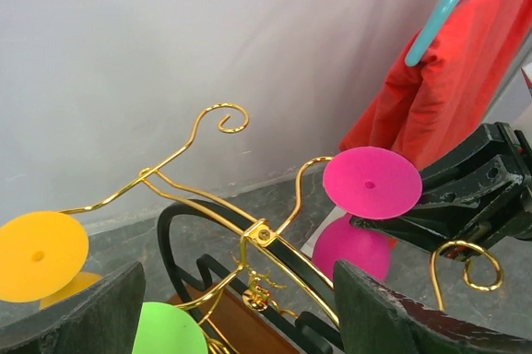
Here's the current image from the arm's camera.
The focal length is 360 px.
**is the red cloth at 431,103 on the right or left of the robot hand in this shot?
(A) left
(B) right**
(B)

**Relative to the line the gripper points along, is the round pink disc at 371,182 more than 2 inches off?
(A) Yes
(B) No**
(A)

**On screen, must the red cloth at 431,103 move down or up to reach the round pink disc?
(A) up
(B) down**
(B)

